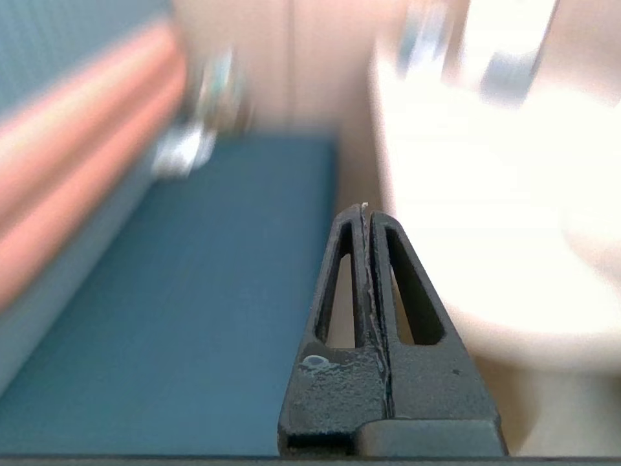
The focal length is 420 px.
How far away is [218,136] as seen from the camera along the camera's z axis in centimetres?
148.5

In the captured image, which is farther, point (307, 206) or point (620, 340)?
point (307, 206)

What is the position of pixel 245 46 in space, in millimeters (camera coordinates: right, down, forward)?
(-213, -622, 1427)

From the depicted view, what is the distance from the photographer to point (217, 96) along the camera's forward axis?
1418mm

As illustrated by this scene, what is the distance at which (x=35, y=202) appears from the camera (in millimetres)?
701

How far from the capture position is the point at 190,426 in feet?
2.19

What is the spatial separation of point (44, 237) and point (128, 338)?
0.23 m

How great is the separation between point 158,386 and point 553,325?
605 mm

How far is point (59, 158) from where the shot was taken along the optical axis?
0.77 meters

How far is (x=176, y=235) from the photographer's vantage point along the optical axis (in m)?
1.05

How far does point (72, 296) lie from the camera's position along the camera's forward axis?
0.88m

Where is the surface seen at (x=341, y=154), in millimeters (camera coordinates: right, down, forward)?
(127, -310, 1671)

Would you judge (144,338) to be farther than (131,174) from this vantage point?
No

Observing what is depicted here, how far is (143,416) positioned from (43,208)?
1.230 ft

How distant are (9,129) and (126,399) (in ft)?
1.57

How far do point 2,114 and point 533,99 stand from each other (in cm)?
110.3

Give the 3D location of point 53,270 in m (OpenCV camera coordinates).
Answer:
(-0.490, 0.072, 0.826)

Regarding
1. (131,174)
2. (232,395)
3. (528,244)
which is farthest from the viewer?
(131,174)

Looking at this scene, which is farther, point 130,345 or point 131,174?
point 131,174

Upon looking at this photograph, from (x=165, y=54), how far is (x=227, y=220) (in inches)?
20.02

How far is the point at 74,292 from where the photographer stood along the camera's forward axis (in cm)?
89.4

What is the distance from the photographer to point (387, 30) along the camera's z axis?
1.37m

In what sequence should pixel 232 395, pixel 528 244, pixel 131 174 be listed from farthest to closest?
pixel 131 174, pixel 232 395, pixel 528 244
